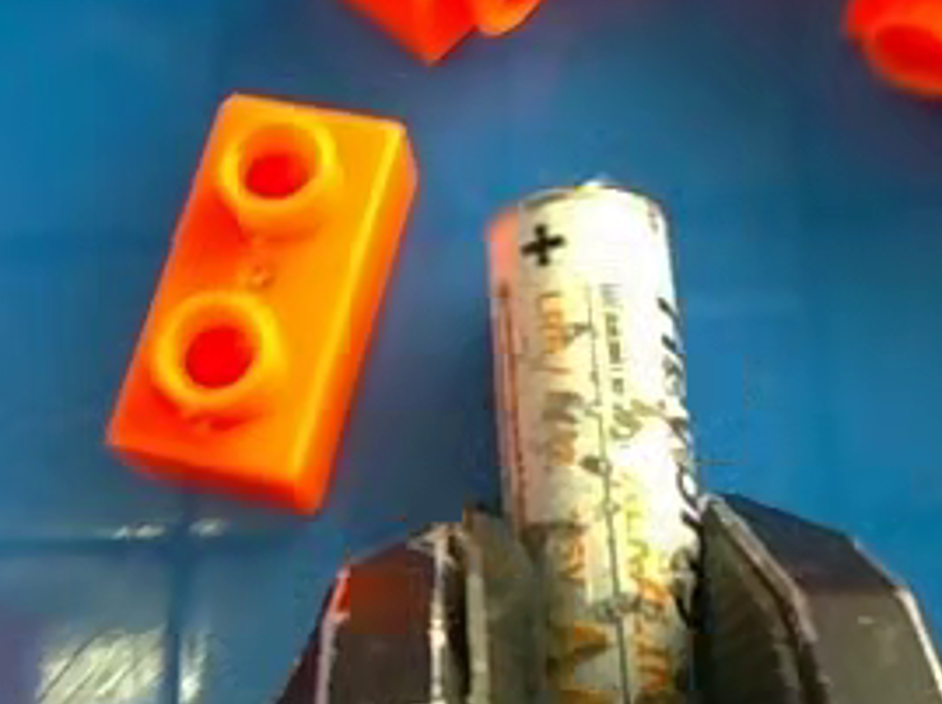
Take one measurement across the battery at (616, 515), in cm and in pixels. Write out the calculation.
Actual size: about 1.2 cm
Endpoints: (516, 527), (697, 506)
Size in the image = sqrt((697 - 516)^2 + (527 - 506)^2) = 182 px
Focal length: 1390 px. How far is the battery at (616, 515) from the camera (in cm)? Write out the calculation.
Depth = focal length * actual size / size in the image = 1390 * 1.2 / 182 = 9.2 cm
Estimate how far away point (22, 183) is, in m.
0.123
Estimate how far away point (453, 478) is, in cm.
11.0
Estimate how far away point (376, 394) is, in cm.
11.3
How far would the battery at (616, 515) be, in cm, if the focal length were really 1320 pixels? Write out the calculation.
Depth = focal length * actual size / size in the image = 1320 * 1.2 / 182 = 8.7 cm
